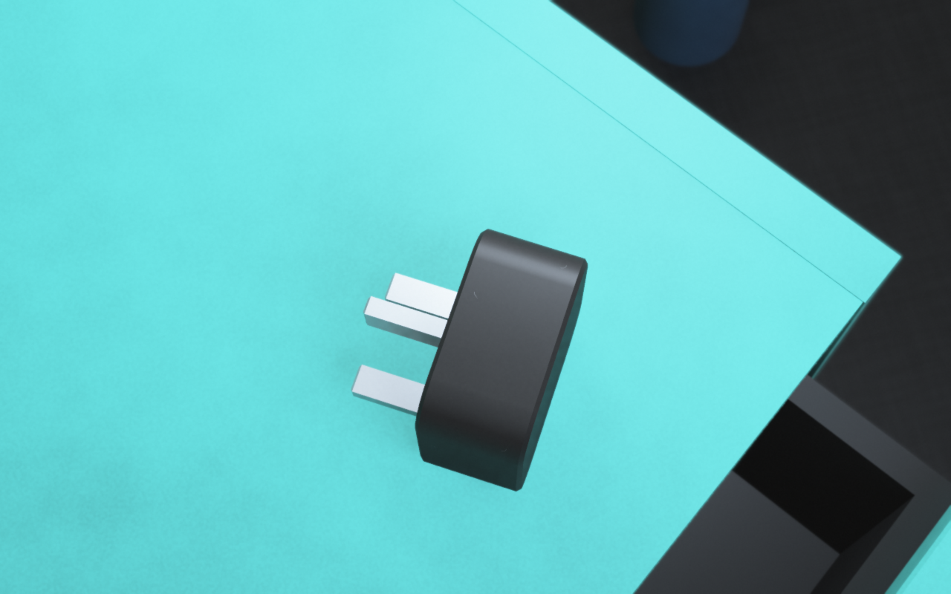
the charger located at (482, 355) distance to camera:
32.3 centimetres
Distance (the point at (345, 85), the charger located at (482, 355)):
9.7 centimetres
spatial distance the point at (100, 449) to the point at (669, 55):
80.8 centimetres
the point at (317, 290) camera range:
37.5 centimetres
depth reading for the point at (160, 375):
36.9 centimetres
